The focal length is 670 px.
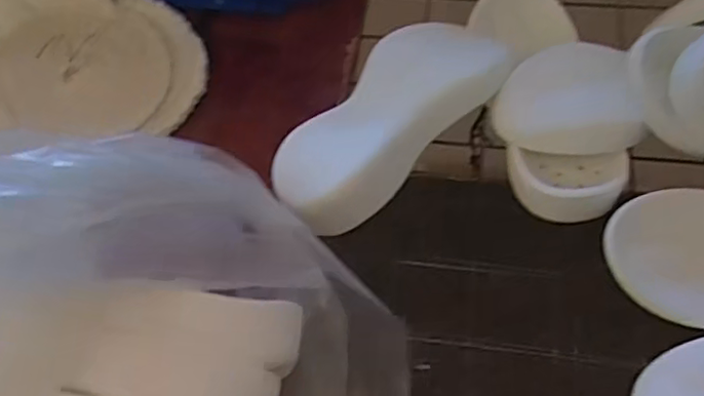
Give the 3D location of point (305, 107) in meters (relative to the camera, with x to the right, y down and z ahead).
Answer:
(-0.044, -0.085, 0.630)

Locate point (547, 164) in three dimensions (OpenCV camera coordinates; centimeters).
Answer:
(17.2, -2.9, 59.0)

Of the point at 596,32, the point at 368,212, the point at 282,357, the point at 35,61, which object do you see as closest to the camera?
the point at 282,357

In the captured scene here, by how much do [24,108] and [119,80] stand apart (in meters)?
0.088

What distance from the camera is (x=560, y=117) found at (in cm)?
57.0

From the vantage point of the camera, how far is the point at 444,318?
1.302m

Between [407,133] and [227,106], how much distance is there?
18.0cm

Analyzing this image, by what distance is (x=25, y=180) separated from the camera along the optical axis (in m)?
0.393

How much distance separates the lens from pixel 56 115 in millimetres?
613

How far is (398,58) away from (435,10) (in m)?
0.160

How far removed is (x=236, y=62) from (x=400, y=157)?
0.680 ft

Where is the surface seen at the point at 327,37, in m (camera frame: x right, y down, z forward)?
(-0.025, -0.165, 0.690)

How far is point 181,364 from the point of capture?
16.18 inches

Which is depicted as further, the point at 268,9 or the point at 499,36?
the point at 268,9

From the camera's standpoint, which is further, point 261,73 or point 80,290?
point 261,73

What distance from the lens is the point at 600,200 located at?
0.562 meters

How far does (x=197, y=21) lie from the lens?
70.7cm

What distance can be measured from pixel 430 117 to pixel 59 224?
0.991ft

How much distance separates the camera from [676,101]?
20.50 inches

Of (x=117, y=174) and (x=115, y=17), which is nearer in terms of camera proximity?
(x=117, y=174)

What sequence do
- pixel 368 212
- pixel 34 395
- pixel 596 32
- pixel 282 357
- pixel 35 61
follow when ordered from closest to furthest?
pixel 34 395
pixel 282 357
pixel 368 212
pixel 35 61
pixel 596 32

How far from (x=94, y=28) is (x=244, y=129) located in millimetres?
198

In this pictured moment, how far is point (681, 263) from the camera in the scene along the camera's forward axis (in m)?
0.654
